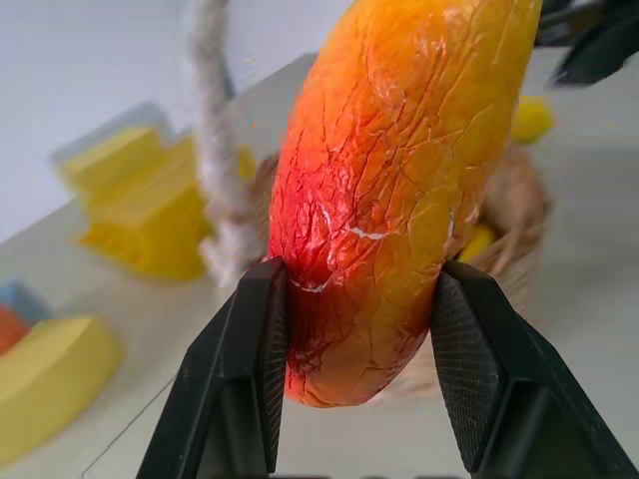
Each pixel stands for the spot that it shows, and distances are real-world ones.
[INFO] point-to-point distance pixel 7,324–pixel 577,39: 43 cm.
[INFO] point-to-point distance pixel 254,234–the mango at 384,191: 13 cm.
[INFO] point-to-point distance pixel 444,215–pixel 304,136: 3 cm.
[INFO] point-to-point distance pixel 274,327–pixel 426,233: 3 cm.
[INFO] the mango at 384,191 depth estimate: 8 cm.
[INFO] pixel 304,136 distance from viewpoint: 8 cm.
[INFO] depth at pixel 426,233: 8 cm.
